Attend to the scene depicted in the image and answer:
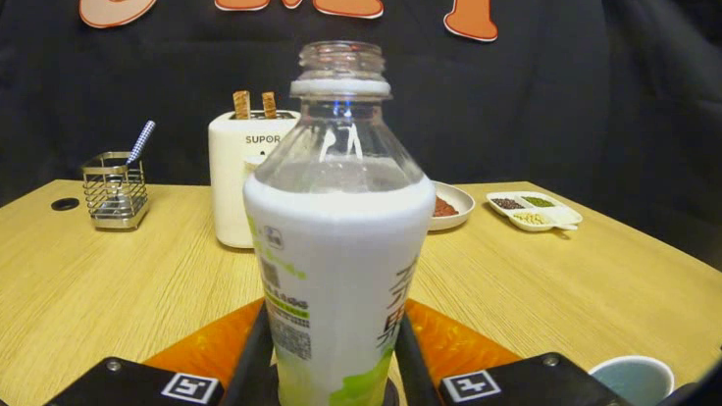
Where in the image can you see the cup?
(635, 380)

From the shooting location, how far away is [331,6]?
0.486 meters

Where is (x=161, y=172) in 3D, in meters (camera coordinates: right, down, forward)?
(-0.394, -0.061, 0.547)

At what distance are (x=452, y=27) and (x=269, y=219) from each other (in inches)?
27.17

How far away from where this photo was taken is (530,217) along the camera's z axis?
448 mm

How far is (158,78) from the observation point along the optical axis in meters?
0.473

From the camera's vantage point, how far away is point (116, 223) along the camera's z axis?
31.7cm

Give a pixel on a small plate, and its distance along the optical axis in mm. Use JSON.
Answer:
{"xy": [451, 206], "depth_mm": 461}

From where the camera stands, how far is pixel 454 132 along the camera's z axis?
668 millimetres

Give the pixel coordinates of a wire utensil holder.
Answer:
[115,191]

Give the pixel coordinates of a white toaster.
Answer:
(234, 180)

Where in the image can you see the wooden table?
(23, 293)

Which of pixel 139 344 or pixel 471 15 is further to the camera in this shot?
pixel 471 15

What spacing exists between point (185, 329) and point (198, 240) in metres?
0.152

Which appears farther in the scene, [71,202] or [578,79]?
[578,79]

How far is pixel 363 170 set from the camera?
0.085 meters

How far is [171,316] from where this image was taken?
0.221 meters

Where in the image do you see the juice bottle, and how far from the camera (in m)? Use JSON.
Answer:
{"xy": [336, 264], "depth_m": 0.084}

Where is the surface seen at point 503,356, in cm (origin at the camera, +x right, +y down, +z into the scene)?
(5.1, 6.4, 9.4)

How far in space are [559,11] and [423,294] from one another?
960 millimetres

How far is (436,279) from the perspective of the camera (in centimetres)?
32.3

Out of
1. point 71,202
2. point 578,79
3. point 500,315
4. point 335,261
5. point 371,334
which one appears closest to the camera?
point 335,261

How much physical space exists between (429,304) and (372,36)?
1.755 ft
